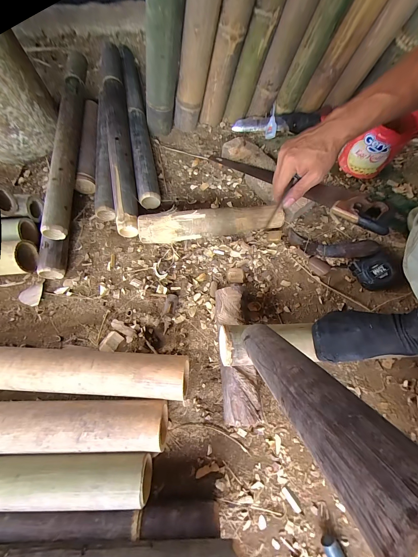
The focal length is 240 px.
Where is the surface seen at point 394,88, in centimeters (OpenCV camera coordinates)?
(23.8, -24.4, 30.5)

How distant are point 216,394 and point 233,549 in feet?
0.723

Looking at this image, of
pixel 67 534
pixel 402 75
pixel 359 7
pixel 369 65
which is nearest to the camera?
pixel 402 75

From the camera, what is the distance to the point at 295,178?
375 mm

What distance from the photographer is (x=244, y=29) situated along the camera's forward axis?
1.793 ft

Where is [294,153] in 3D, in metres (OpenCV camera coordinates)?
(0.126, -0.184, 0.349)

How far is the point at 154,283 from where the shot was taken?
58.9 cm

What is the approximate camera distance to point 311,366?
0.237 meters

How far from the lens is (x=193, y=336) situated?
54.9cm

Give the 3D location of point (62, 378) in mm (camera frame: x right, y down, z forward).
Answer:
(-272, 184, 438)

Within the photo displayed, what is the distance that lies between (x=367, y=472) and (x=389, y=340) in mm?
341

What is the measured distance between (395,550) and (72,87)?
3.253 ft

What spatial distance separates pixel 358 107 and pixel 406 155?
23.25 inches

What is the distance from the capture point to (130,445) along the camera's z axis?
40.5 centimetres

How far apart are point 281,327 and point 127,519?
40.9 centimetres

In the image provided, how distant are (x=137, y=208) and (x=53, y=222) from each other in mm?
192

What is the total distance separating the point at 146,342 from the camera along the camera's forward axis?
0.532 metres

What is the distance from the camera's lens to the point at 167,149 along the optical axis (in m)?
0.726

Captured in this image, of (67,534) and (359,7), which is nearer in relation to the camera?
(67,534)

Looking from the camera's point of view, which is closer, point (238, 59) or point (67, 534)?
point (67, 534)

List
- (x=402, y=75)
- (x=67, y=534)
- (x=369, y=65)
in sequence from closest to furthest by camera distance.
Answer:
(x=402, y=75), (x=67, y=534), (x=369, y=65)

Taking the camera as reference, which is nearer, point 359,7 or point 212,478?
point 212,478

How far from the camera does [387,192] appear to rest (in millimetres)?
681
